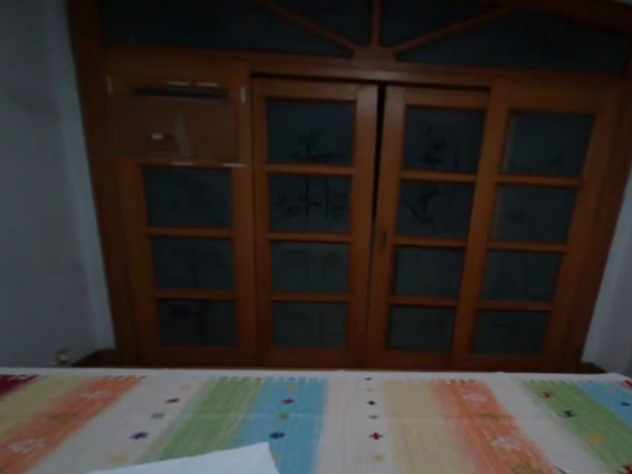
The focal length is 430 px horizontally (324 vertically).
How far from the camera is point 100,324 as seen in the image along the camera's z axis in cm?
248.4

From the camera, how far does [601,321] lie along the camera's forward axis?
2.12m

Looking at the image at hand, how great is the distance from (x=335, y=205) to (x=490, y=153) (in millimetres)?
812

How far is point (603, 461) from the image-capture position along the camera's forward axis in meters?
0.49

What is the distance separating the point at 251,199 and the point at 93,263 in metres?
0.93

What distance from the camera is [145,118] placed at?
221.2 centimetres

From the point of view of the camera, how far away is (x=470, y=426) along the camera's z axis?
23.76 inches

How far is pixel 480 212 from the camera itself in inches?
85.00

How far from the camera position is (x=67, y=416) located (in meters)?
0.69

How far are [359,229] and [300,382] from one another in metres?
1.53

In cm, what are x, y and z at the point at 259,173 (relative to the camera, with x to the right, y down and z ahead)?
(-25.6, -38.9, 226.6)

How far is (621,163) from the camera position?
6.571ft

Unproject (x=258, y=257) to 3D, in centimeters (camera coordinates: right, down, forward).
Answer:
(-29.0, 15.9, 236.1)

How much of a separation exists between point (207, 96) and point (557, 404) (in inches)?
83.17

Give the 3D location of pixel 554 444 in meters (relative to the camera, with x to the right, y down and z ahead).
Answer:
(0.360, 0.414, 0.537)

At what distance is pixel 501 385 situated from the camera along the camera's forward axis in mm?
767

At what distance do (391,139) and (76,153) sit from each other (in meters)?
1.46

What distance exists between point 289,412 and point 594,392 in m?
0.61
